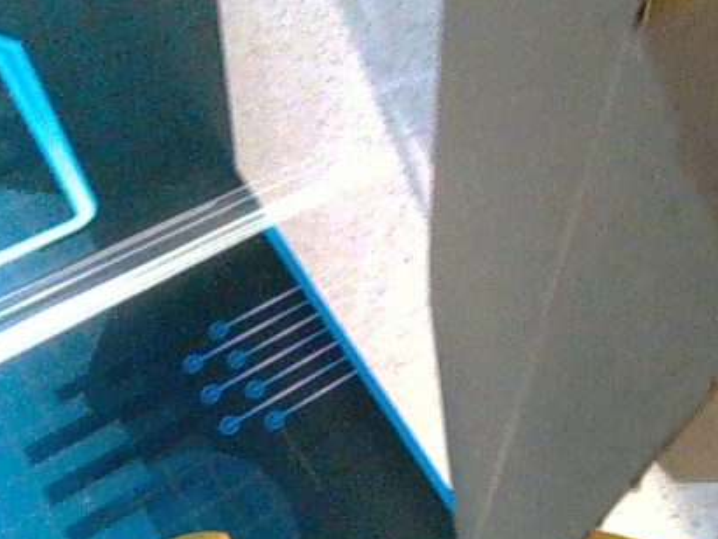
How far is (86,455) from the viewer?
63.9 centimetres

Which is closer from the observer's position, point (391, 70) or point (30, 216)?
point (391, 70)

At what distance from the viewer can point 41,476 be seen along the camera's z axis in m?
0.627

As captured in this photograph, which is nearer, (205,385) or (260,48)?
(260,48)

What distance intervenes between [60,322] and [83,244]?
8.5cm

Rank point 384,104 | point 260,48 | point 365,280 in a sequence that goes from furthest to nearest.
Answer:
point 365,280, point 260,48, point 384,104

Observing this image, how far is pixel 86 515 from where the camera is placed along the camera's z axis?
61.6 cm

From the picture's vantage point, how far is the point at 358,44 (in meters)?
0.356

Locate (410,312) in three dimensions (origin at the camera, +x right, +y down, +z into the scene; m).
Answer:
(0.035, 0.029, 0.465)

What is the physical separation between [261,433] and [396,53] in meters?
0.441

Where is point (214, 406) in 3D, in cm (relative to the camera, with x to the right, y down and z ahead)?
(-14.1, 13.5, 67.1)

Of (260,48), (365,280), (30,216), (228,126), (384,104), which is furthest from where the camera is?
(228,126)

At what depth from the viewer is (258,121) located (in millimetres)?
564

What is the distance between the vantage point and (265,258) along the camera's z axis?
2.461 feet

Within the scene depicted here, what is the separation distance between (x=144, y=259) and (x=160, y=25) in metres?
0.263

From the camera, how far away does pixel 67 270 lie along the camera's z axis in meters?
0.680

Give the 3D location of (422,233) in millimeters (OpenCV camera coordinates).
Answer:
(37, -20, 391)

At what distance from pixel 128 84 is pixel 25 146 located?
0.294ft

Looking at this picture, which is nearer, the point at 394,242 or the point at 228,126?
the point at 394,242

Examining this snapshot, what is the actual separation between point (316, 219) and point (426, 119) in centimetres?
23.7

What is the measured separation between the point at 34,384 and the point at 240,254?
23.9 cm

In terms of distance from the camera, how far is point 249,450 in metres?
0.656

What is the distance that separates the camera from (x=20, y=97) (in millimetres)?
490
